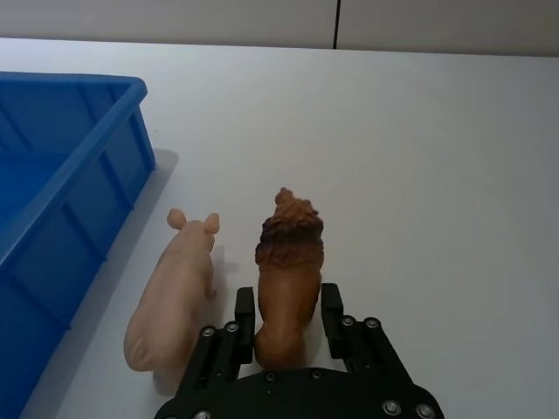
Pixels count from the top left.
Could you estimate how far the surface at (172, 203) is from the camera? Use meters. Maybe 0.267 meters.
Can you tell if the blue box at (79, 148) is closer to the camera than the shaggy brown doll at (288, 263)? no
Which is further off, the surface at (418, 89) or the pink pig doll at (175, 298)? The surface at (418, 89) is the more distant one.
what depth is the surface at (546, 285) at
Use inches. 8.5 inches from the camera.
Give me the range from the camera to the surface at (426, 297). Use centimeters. Roughly 21.0 centimeters.
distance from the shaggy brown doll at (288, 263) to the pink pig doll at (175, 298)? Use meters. My estimate is 0.053 meters.
